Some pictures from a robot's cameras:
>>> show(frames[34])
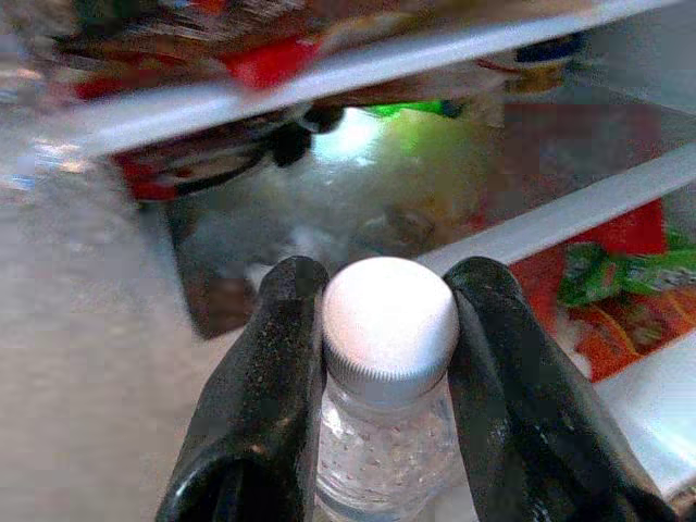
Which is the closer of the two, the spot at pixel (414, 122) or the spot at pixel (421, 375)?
the spot at pixel (421, 375)
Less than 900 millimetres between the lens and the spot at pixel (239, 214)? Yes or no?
yes
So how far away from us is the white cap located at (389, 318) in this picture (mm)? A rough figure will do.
83 millimetres
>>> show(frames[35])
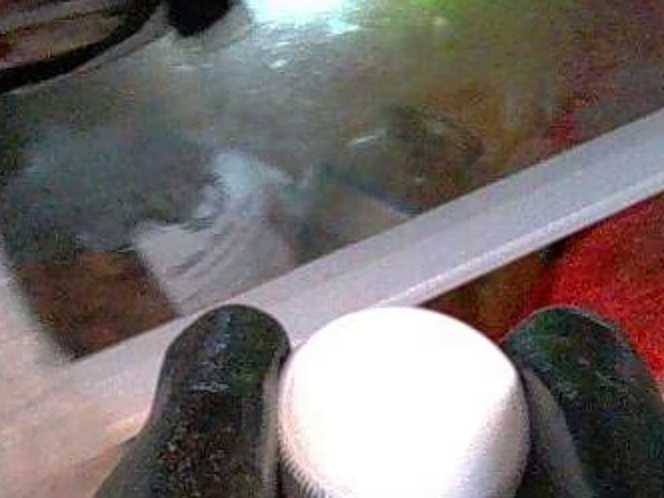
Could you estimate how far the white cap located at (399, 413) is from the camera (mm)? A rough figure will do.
82 millimetres
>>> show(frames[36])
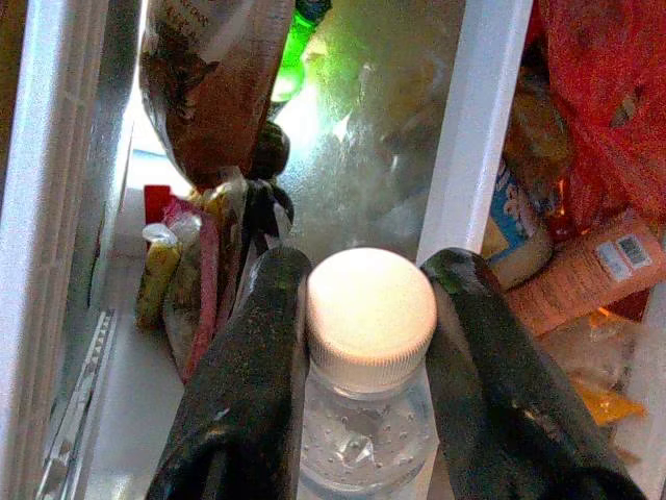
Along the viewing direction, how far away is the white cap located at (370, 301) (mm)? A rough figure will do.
84 millimetres
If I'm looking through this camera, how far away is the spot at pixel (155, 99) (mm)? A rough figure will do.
359 millimetres
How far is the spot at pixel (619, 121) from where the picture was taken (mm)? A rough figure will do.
260 millimetres
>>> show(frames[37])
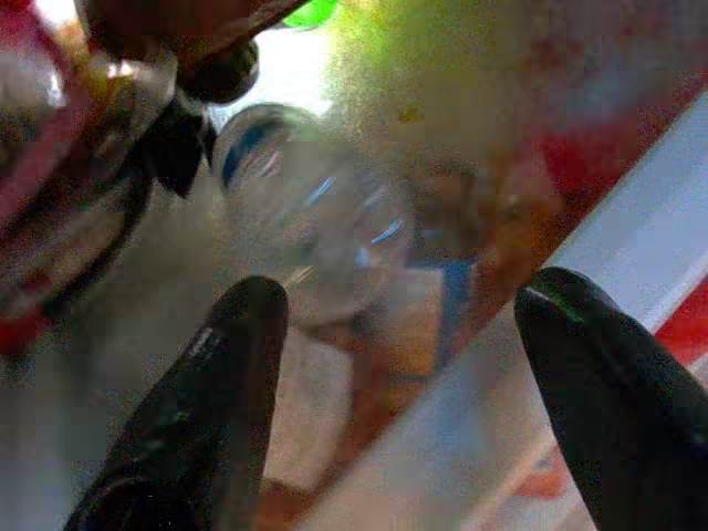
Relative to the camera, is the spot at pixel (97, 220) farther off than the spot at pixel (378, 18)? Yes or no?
no
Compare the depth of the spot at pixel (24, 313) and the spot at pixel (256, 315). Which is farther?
the spot at pixel (24, 313)
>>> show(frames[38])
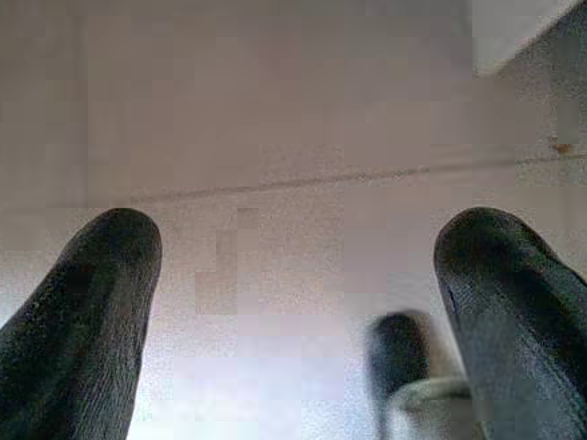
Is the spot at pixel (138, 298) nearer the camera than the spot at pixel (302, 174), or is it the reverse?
the spot at pixel (138, 298)
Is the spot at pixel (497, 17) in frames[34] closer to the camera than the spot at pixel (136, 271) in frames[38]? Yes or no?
no
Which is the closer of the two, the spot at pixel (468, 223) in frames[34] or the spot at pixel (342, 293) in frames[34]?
the spot at pixel (342, 293) in frames[34]
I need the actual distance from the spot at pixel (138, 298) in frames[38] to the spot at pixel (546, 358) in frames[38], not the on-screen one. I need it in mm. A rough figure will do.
59 millimetres
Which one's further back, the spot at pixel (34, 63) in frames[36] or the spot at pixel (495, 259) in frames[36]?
the spot at pixel (495, 259) in frames[36]
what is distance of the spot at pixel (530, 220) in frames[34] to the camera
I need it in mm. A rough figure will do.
347 millimetres
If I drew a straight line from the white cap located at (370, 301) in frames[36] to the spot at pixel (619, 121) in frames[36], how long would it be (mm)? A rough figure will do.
259 millimetres
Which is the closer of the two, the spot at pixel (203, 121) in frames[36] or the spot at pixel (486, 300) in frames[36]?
the spot at pixel (486, 300) in frames[36]
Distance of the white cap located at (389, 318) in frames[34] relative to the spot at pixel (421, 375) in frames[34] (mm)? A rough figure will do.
12 millimetres
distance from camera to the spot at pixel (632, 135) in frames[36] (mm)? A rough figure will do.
262 millimetres
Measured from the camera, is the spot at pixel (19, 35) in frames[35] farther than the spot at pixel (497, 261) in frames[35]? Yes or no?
yes
